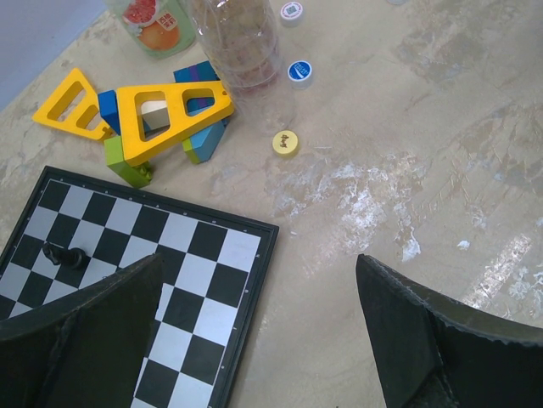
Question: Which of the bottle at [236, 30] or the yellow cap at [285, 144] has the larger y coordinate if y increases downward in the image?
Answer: The yellow cap.

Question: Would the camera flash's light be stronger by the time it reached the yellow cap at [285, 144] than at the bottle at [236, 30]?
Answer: No.

